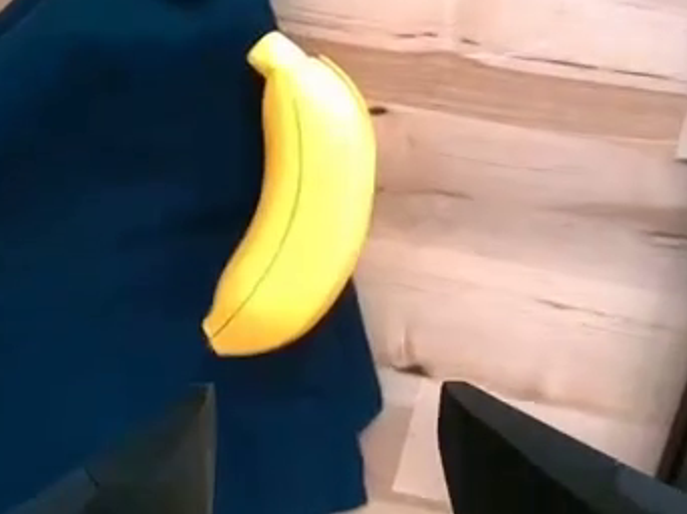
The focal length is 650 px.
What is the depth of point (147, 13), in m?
0.182
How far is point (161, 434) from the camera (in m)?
0.085
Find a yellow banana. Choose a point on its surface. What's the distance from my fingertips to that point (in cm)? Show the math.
Where the fingertips would meet: pixel (336, 410), depth ≈ 10.9 cm
Yellow banana: pixel (298, 197), depth ≈ 18.7 cm
Ahead = object depth - fingertip depth = 18.7 - 10.9 = 7.8 cm
Right of the fingertips ≈ -0.3 cm
Down from the fingertips ≈ -4.8 cm
Distance = √(ahead² + right² + down²) = √(7.8² + (-0.3)² + (-4.8)²) = 9.2 cm
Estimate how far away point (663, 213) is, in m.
0.207
